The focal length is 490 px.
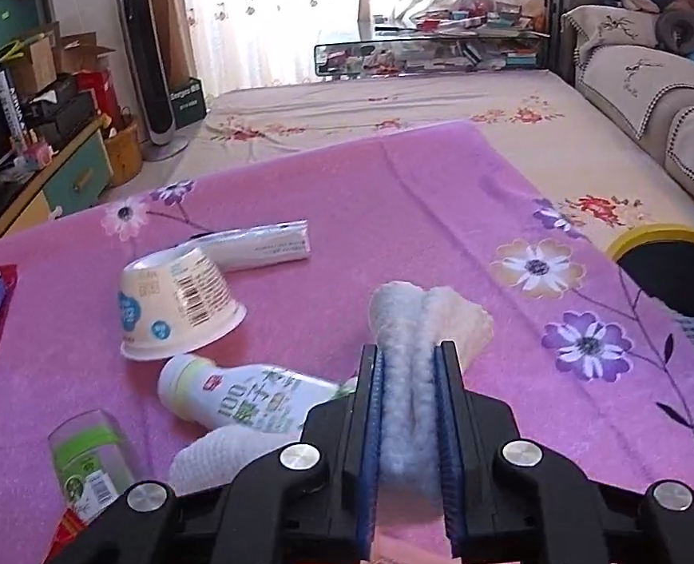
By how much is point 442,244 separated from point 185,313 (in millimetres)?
216

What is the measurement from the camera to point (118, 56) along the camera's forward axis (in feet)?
6.674

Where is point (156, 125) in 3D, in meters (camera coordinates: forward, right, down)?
(2.273, -0.983, -0.766)

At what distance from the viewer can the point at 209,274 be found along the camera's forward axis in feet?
1.027

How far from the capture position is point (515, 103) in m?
1.959

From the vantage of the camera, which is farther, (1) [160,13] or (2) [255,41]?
(2) [255,41]

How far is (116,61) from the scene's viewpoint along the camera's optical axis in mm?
2037

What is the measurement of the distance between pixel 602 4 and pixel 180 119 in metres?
2.285

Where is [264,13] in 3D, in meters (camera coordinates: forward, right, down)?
(2.460, -0.500, -1.494)

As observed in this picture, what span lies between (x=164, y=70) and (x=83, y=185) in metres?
0.931

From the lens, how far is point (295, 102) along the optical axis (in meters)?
2.181

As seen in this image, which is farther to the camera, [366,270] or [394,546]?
[366,270]

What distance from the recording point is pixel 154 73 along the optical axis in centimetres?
212.9

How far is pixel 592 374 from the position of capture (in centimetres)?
28.7

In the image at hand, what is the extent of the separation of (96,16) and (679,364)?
8.437 ft

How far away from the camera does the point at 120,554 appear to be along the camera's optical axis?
0.185ft

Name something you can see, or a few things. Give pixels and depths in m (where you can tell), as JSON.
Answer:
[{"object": "white foam mesh fruit sleeve", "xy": [418, 356]}, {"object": "clear green-labelled cup", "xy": [90, 464]}, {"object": "pink flowered cloth", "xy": [326, 196], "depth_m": 0.462}, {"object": "flattened white tube", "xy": [258, 244], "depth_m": 0.394}]
